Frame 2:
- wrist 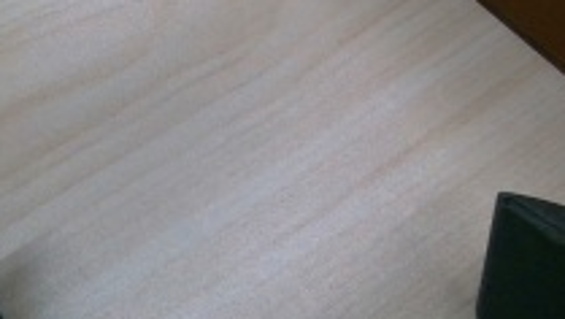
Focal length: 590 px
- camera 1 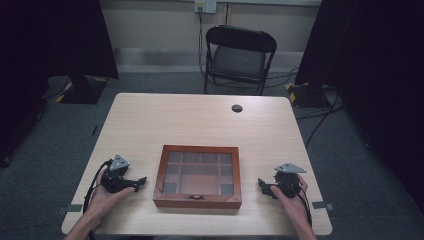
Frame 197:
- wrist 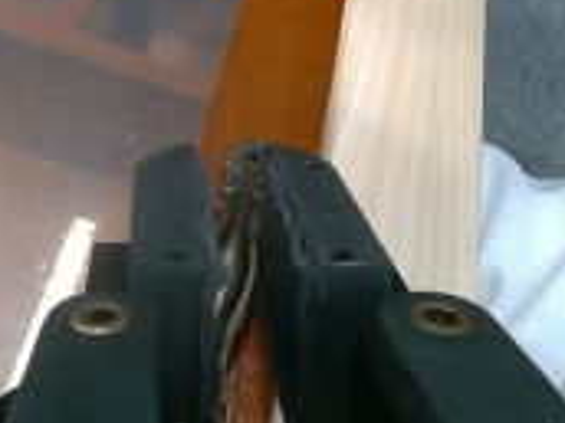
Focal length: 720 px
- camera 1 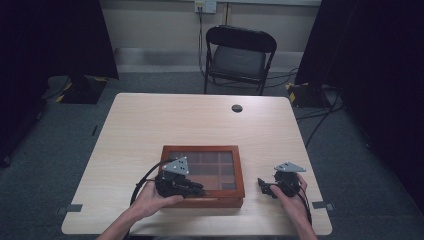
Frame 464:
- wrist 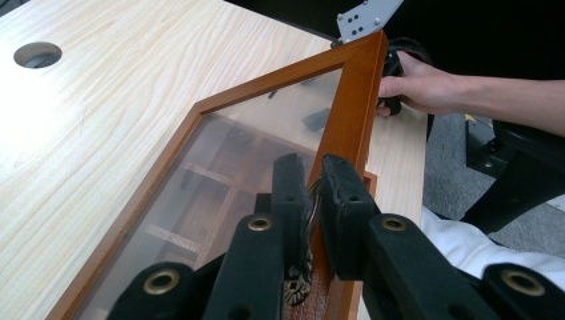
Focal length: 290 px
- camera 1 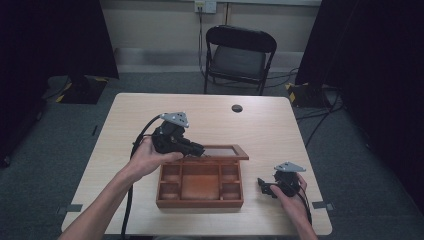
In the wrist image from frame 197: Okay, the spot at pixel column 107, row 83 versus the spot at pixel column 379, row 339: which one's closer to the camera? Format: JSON {"estimate": "spot at pixel column 379, row 339"}
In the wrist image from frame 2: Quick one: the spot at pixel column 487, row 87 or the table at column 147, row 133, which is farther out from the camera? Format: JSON {"estimate": "spot at pixel column 487, row 87"}
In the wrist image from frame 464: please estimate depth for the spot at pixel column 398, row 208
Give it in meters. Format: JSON {"estimate_m": 0.345}
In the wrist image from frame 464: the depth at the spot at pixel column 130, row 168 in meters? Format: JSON {"estimate_m": 0.308}
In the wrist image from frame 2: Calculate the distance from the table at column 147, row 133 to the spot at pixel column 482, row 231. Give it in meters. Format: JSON {"estimate_m": 0.073}
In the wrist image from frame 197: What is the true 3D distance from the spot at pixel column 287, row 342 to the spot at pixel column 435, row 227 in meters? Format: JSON {"estimate_m": 0.169}
